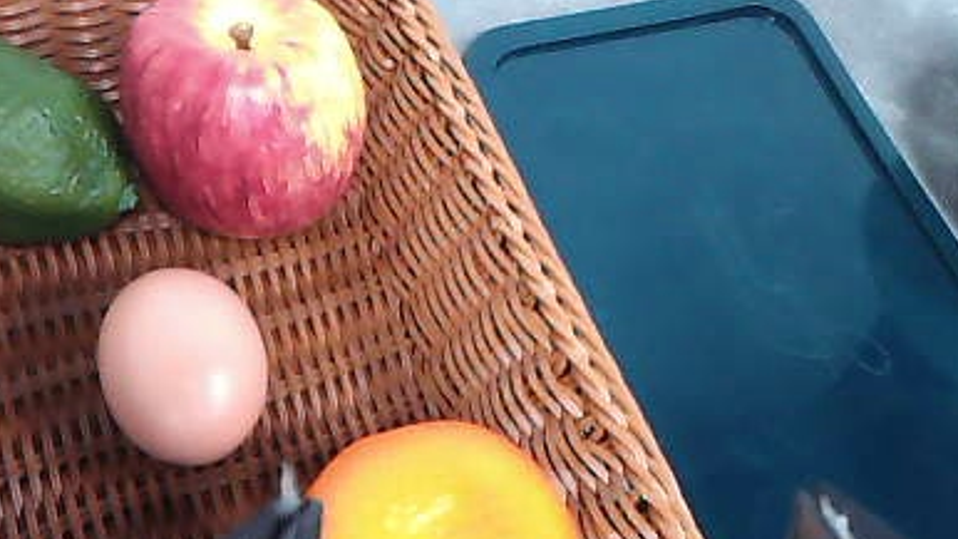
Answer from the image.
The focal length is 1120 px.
- Suppose the image is cut down the middle and the two halves trade places. Would the red-yellow apple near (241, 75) then sit in the right-hand half? Return JSON.
- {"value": "yes"}
- Turning the image 90 degrees clockwise, in which half would the egg near (179, 356) land, top or bottom? Return JSON.
- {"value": "top"}
